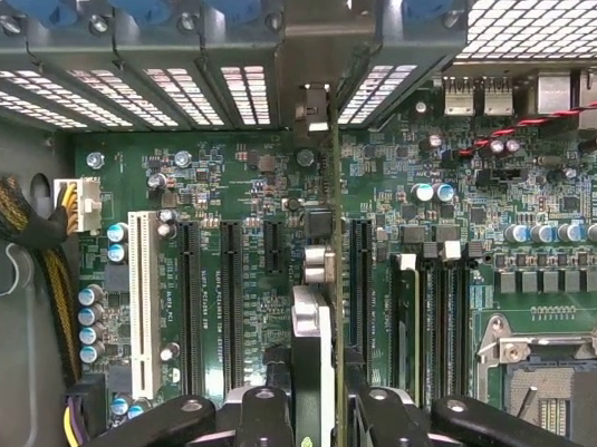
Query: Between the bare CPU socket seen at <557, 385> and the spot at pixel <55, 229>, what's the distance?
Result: 23.7 cm
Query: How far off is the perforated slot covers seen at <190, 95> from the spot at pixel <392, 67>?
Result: 6.6 cm
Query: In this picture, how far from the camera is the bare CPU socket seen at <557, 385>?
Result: 21.7 cm
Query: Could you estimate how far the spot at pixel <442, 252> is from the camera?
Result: 19.8 cm
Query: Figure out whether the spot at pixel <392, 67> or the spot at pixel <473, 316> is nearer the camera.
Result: The spot at pixel <392, 67>
